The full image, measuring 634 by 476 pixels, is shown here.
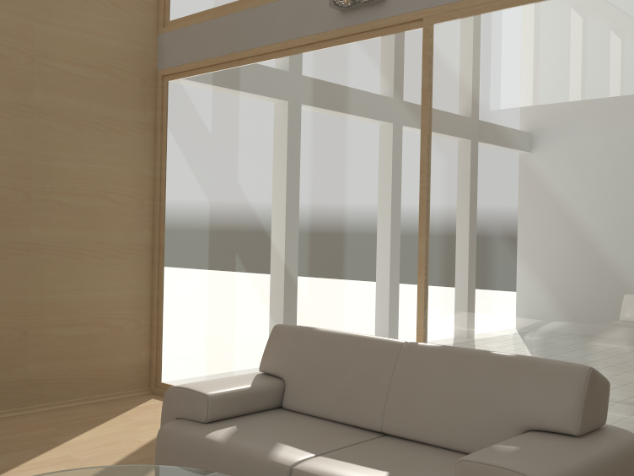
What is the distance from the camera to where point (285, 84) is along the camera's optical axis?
207 inches

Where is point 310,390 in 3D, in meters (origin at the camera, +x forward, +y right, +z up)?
(3.79, -0.03, -0.77)

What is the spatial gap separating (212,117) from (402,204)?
1934 millimetres

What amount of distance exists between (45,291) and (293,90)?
236 centimetres

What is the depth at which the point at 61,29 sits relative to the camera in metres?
5.55

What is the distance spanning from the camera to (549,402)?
9.90ft

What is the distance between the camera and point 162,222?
20.3 feet

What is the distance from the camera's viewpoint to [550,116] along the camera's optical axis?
155 inches

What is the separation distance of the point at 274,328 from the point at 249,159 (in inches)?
68.9

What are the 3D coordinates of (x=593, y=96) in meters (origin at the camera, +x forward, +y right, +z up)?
(3.80, 1.38, 0.71)

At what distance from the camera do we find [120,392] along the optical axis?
235 inches

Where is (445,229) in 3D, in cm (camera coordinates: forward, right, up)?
(436, 74, 5)

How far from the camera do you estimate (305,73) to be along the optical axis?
5135 mm

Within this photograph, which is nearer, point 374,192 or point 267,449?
point 267,449

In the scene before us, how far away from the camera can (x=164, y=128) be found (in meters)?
6.17

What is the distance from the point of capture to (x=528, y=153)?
13.2ft

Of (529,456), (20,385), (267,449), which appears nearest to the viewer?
(529,456)

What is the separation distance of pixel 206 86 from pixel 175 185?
0.85 m

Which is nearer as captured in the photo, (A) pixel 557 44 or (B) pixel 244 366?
(A) pixel 557 44

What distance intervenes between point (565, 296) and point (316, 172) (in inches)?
74.0

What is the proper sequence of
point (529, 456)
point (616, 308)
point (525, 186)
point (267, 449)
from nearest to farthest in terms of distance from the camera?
point (529, 456) < point (267, 449) < point (616, 308) < point (525, 186)

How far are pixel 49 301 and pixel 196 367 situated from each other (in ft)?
4.05

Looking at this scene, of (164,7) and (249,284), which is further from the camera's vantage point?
(164,7)
